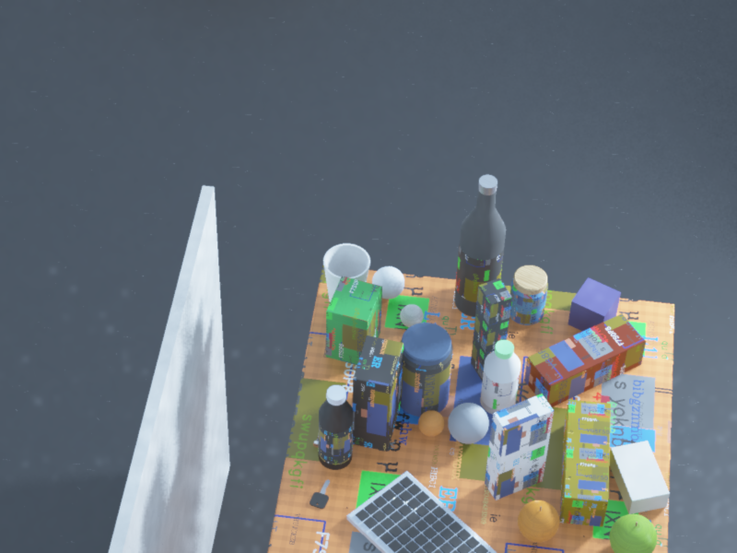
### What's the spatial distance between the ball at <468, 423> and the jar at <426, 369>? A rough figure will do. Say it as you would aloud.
Eleven centimetres.

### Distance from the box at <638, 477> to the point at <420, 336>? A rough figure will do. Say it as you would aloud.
Forty-two centimetres.

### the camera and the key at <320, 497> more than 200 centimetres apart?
Yes.

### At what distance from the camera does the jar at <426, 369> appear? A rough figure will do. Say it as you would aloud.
Three hundred four centimetres.

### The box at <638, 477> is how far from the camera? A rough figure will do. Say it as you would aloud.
Three hundred two centimetres.

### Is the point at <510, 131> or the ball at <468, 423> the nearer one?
The ball at <468, 423>.

